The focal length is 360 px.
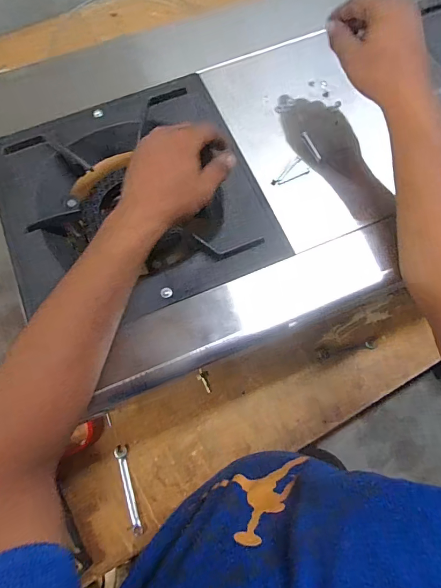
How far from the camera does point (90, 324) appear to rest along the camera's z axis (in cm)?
31.1

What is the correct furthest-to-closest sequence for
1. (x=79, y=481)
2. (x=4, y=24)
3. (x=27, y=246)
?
(x=4, y=24) → (x=79, y=481) → (x=27, y=246)

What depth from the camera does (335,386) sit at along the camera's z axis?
64.6cm

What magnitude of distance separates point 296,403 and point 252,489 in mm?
301

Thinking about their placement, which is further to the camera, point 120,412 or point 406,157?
point 120,412

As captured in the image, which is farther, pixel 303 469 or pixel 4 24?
pixel 4 24

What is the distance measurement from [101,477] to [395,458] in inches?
44.12

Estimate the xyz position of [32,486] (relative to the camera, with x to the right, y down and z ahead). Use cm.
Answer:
(-14.1, 14.5, 27.3)

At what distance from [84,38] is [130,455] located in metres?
1.018

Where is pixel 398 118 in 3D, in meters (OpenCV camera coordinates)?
(0.179, -0.176, 0.363)

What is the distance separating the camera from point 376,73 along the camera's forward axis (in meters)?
0.361

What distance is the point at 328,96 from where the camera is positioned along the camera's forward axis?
1.601 feet

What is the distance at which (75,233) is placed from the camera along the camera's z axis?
0.450 metres

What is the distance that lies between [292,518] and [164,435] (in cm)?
36.5

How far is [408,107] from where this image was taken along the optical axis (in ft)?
1.163

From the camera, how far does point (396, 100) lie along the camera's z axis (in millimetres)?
360

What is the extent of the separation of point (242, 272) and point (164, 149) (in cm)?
15.2

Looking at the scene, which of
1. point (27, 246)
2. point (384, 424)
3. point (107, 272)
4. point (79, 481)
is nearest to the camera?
point (107, 272)

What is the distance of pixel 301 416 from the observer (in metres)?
0.634

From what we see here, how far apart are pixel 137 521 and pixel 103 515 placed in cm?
5.7

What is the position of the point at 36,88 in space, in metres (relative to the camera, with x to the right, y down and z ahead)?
(-0.328, -0.368, 0.647)

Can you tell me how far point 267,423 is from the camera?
2.088ft

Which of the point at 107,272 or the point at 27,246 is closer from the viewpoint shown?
the point at 107,272
